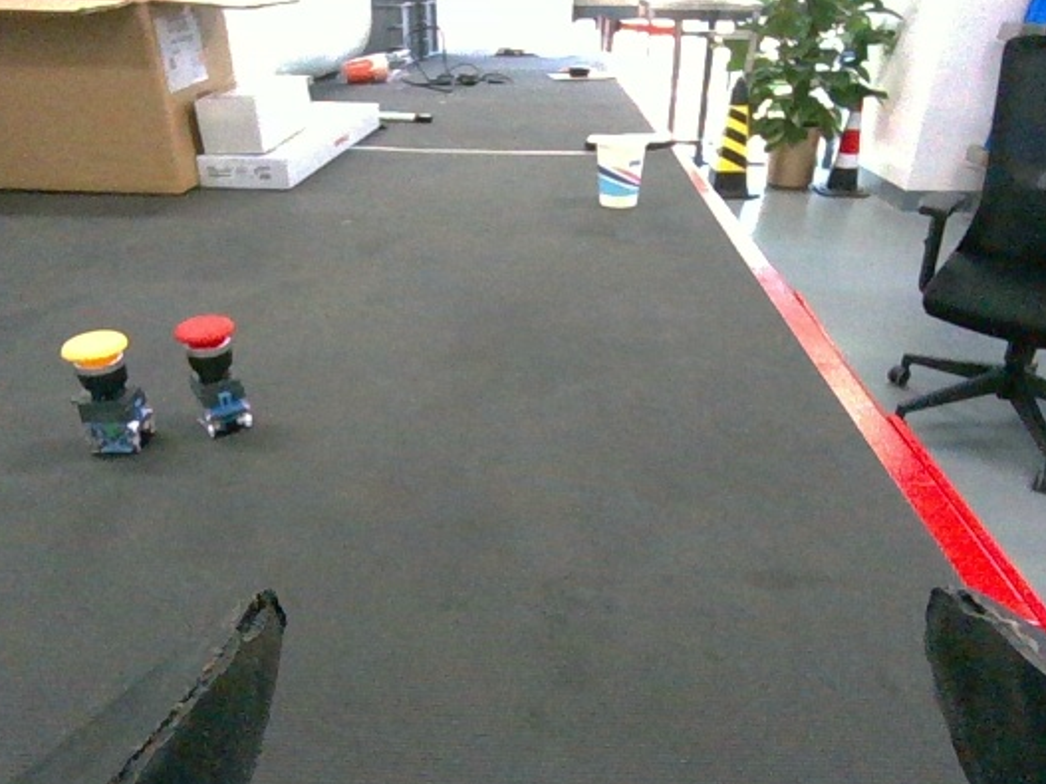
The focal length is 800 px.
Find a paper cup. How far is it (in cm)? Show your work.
Location: (622, 155)
Opposite edges: (621, 137), (621, 207)
Apparent size = 207 - 137 = 70 px
Actual size ≈ 9.0 cm
Distance from the camera = focal length * actual size / apparent size = 800 * 9.0 / 70 = 102.9 cm
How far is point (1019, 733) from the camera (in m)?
0.082
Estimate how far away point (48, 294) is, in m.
0.797
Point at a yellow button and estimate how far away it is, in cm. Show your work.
Location: (92, 350)
Opposite edges: (62, 349), (124, 349)
Apparent size = 124 - 62 = 62 px
Actual size ≈ 3.9 cm
Distance from the camera = focal length * actual size / apparent size = 800 * 3.9 / 62 = 50.3 cm
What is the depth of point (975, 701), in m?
0.089
